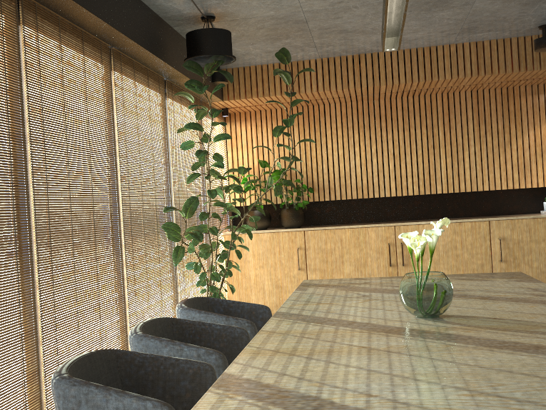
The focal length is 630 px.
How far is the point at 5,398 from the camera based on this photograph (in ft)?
11.7

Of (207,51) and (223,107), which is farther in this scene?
(223,107)

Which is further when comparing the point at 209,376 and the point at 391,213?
the point at 391,213

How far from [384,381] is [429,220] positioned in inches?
274

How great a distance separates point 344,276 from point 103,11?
5.28 m

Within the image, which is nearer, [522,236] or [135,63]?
[135,63]

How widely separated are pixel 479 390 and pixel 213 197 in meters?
4.62

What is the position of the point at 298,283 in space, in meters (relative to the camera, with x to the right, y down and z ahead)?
(0.36, 1.11, 8.92)

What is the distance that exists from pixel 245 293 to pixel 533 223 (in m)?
3.97

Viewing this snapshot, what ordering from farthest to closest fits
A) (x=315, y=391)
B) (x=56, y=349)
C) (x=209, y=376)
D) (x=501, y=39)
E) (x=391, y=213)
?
(x=391, y=213) > (x=501, y=39) > (x=56, y=349) > (x=209, y=376) > (x=315, y=391)

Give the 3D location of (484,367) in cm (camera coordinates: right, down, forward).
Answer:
(81, 62, 247)

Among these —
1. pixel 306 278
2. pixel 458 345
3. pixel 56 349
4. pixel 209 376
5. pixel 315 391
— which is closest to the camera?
pixel 315 391

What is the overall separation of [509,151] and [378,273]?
254 cm

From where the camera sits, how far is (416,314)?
3.53m

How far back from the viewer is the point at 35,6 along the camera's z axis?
4201mm

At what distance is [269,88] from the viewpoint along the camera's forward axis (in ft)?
28.0

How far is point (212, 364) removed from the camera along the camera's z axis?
342 cm

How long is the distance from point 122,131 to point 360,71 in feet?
14.3

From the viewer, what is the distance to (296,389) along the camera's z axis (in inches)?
90.2

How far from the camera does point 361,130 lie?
9.37m

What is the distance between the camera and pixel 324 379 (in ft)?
7.89

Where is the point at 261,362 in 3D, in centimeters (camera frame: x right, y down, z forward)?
(-5, 68, 272)

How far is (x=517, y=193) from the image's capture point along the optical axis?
364 inches
